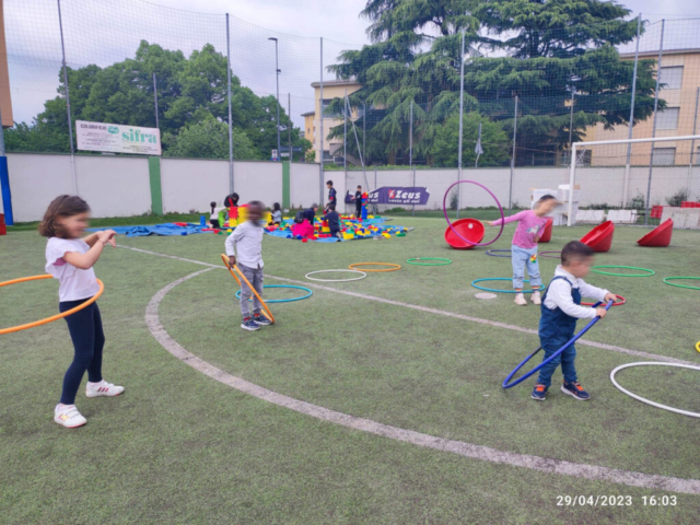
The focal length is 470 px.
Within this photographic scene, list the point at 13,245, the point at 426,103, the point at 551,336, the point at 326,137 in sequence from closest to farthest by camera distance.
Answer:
the point at 551,336 → the point at 13,245 → the point at 426,103 → the point at 326,137

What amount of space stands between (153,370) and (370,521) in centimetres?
267

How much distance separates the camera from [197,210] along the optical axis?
21.8 meters

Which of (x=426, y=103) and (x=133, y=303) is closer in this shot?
(x=133, y=303)

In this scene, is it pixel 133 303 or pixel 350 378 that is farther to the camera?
pixel 133 303

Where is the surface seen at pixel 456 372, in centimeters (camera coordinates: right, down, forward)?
(93, 96, 412)

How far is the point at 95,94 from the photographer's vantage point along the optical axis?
93.7 ft

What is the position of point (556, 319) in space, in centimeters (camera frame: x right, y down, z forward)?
(157, 44, 358)

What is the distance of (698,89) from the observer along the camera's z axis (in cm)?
2283

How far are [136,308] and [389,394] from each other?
4.10m

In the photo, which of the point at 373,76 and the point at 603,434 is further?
the point at 373,76

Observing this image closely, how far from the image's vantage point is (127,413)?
3.43 m

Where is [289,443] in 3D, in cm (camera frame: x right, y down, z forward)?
(-39, 116, 301)

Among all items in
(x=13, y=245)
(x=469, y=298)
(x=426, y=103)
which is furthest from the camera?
(x=426, y=103)

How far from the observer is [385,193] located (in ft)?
82.4

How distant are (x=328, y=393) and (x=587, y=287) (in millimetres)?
2150

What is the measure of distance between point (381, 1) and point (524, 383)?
37852 mm

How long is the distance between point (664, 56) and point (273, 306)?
25.0 meters

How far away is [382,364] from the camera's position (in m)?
4.33

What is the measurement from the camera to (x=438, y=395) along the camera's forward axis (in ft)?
12.1

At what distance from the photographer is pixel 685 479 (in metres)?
2.62

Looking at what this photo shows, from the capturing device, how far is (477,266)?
945 centimetres

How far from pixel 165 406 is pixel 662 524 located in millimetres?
3161
